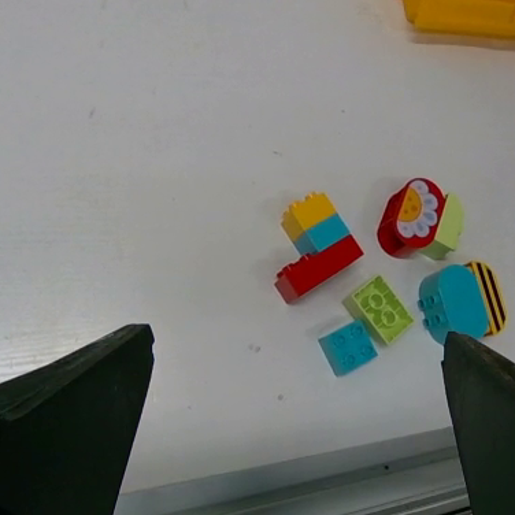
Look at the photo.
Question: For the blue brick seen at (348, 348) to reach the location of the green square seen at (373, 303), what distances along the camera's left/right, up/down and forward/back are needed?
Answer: Right by 2.0 cm / up by 3.3 cm / forward by 1.8 cm

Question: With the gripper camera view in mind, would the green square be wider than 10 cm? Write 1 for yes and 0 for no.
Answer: 0

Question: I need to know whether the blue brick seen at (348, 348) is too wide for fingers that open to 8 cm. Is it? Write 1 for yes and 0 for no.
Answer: 0

